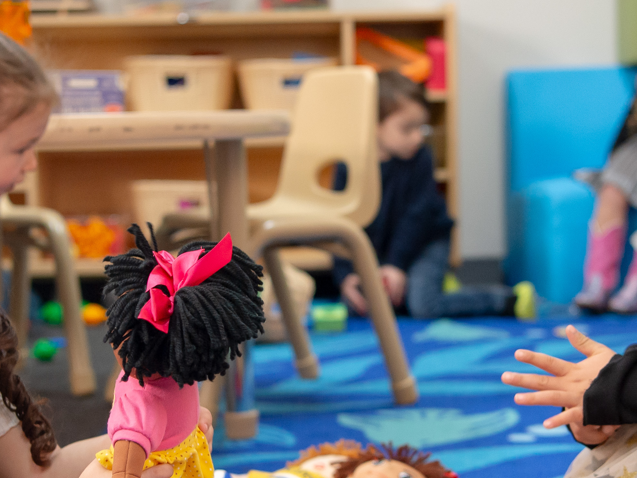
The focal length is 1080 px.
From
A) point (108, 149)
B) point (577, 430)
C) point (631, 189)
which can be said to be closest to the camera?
point (577, 430)

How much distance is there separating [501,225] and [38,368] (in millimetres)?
2055

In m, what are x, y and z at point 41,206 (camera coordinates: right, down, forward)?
(-0.96, -0.11, 3.75)

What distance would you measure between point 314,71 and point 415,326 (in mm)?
878

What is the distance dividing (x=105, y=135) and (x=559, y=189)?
2168 millimetres

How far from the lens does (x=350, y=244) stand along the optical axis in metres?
2.03

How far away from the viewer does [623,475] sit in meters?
1.00

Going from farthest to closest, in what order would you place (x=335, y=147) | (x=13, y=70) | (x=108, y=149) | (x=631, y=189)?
(x=108, y=149), (x=631, y=189), (x=335, y=147), (x=13, y=70)

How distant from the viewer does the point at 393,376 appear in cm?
211

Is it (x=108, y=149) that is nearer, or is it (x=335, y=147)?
(x=335, y=147)

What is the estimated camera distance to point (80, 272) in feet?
11.6

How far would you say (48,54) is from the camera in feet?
6.60

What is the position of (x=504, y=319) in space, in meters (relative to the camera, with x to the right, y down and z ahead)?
(0.55, 0.24, 3.17)

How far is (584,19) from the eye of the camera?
13.0 feet

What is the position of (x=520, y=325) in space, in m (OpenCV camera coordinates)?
(0.57, 0.25, 3.04)

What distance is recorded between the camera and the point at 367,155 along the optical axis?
2.31 metres

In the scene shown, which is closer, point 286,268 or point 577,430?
point 577,430

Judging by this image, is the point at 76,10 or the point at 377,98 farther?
the point at 76,10

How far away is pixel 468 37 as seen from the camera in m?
3.97

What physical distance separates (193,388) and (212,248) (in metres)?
0.10

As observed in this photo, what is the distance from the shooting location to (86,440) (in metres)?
1.00

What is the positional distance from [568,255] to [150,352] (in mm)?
2834

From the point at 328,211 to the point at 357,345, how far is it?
610mm
